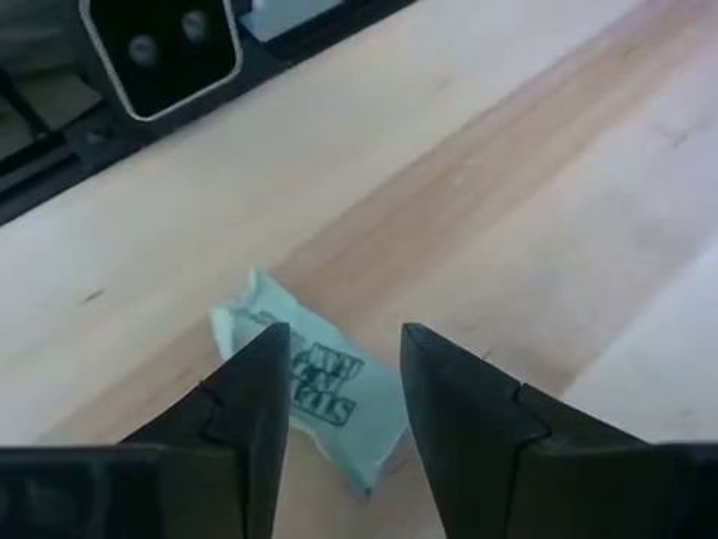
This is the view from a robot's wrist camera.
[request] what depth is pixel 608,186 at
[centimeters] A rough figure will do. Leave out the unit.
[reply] 16
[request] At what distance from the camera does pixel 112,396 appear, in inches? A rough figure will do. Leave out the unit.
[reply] 5
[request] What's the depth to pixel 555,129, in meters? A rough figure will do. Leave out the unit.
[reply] 0.17
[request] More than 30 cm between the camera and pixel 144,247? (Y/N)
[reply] N
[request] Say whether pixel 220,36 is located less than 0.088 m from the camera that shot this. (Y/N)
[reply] N
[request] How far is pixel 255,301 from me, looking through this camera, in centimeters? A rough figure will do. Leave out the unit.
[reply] 13
